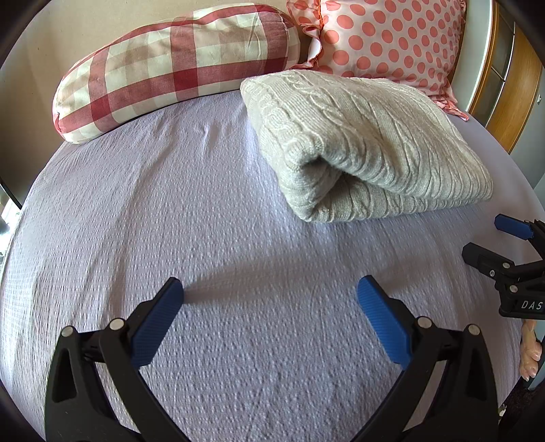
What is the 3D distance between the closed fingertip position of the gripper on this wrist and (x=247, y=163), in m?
0.094

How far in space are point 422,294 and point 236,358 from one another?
4.64 inches

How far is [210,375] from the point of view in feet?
0.270

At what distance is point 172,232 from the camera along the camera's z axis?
0.131m

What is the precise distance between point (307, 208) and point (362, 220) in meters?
0.049

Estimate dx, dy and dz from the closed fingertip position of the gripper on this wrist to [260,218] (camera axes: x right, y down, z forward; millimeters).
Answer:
(-7, -37, 6)

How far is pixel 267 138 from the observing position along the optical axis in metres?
0.111

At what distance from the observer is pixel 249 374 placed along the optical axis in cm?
8.4

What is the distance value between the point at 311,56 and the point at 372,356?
370 mm

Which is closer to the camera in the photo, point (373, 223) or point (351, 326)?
point (351, 326)

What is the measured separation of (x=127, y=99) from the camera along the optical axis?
7.79 inches

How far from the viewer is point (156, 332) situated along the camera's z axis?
7.2 centimetres

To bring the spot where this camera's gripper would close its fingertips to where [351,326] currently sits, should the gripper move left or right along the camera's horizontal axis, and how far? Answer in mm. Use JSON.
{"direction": "right", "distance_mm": 43}

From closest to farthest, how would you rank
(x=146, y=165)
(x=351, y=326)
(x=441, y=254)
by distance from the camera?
(x=351, y=326), (x=441, y=254), (x=146, y=165)

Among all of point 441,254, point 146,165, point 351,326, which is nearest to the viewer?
point 351,326

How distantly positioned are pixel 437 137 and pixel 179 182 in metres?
0.220

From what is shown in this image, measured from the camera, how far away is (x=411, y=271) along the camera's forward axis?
11.3 centimetres

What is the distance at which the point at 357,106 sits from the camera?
0.107 meters

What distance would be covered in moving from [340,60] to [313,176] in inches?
11.89

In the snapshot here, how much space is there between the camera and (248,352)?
0.091 metres

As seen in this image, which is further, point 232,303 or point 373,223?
point 373,223

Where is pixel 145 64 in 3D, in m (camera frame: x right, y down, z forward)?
(-0.166, -0.208, 0.178)

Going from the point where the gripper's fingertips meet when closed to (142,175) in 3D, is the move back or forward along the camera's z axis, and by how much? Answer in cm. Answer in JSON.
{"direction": "forward", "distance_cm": 3.5}

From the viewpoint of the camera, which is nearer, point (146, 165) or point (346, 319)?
point (346, 319)

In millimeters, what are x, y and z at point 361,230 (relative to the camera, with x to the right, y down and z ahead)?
(60, 5, 131)

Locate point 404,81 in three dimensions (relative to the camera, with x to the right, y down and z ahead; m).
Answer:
(0.272, -0.291, 0.292)

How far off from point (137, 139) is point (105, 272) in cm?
17.5
